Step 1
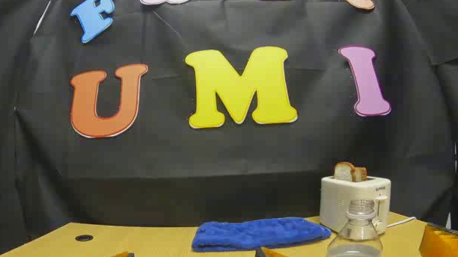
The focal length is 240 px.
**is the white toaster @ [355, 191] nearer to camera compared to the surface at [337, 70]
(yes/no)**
yes

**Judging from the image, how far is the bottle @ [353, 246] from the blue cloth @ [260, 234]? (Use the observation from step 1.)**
39.3 cm

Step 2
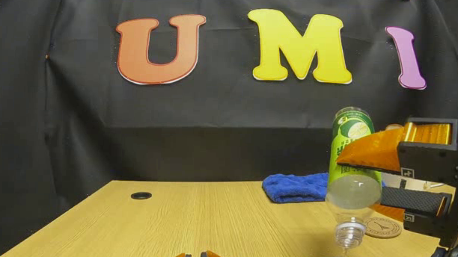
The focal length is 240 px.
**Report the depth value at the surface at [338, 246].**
29.7 cm

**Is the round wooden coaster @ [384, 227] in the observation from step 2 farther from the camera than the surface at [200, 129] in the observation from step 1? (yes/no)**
no

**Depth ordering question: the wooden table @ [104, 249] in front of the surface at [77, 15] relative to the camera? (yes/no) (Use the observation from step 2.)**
yes

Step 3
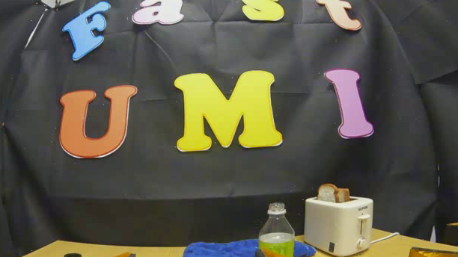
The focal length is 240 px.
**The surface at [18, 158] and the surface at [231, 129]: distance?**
80.0 cm

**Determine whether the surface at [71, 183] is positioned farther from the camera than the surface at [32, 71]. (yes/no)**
no

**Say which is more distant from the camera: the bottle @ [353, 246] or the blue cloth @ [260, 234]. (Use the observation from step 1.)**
the blue cloth

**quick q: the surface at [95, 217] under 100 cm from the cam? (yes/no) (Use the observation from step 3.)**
yes

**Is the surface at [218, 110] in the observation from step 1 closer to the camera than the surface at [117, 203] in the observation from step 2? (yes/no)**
no

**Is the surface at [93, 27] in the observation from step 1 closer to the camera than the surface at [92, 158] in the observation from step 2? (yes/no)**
no

